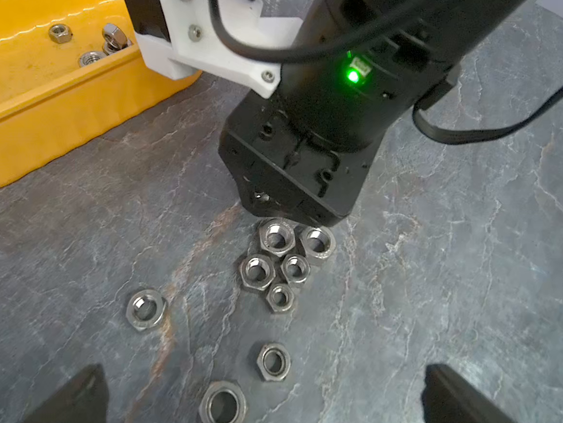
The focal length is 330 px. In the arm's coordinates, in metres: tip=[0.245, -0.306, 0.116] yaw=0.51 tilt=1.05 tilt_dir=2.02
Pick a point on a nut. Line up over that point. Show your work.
Nut: at (223, 407)
Where the gripper would land: (240, 401)
Gap right in the picture ≈ -0.008 m
Gap up in the picture ≈ -0.002 m
Picture right, in the arm's axes = (cos(yaw), sin(yaw)) = (cos(0.51), sin(0.51)) = (0.873, 0.488)
Picture up, in the arm's axes = (-sin(yaw), cos(yaw)) = (-0.488, 0.873)
Move = gap right · picture right + gap up · picture up = -0.008 · (0.873, 0.488) + (-0.002) · (-0.488, 0.873) = (-0.006, -0.006) m
Goal = tip + move = (0.245, -0.306) + (-0.006, -0.006) = (0.239, -0.312) m
Length of the move = √((-0.006)² + (-0.006)²) = 0.008 m
Lined up before moving (within 0.02 m)? 0.008 < 0.02, so yes
